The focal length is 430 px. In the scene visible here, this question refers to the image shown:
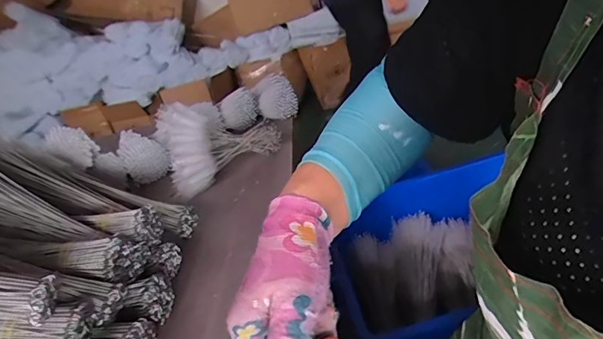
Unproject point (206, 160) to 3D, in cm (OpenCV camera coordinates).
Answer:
(-15.9, -1.5, 72.3)

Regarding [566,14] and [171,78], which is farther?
[171,78]

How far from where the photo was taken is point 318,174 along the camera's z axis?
312 mm

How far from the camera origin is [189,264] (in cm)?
54.2

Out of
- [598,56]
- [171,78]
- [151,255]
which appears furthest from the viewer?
[171,78]

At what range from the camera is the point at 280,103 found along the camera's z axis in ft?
3.059

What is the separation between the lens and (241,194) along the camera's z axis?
0.690 m

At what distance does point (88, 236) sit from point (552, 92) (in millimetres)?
466

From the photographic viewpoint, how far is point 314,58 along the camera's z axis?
2.520m

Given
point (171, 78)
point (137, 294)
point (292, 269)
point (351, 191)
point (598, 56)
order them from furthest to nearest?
point (171, 78) > point (137, 294) > point (351, 191) > point (292, 269) > point (598, 56)

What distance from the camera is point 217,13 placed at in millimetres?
2596

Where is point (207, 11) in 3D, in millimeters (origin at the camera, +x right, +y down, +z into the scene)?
(-560, -940, 2560)

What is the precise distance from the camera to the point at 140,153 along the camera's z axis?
813 mm

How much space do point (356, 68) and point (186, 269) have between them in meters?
1.476

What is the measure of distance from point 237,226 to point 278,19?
203.3 centimetres

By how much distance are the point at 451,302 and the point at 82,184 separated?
691 millimetres

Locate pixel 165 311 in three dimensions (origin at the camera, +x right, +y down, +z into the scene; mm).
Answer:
(-149, 155, 470)

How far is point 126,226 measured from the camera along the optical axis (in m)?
0.505

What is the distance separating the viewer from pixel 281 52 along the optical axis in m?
2.529

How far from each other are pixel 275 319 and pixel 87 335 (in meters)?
0.233

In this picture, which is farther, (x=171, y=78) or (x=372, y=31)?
(x=171, y=78)

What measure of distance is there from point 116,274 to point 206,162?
1.008ft

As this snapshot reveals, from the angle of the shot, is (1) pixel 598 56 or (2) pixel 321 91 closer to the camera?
(1) pixel 598 56
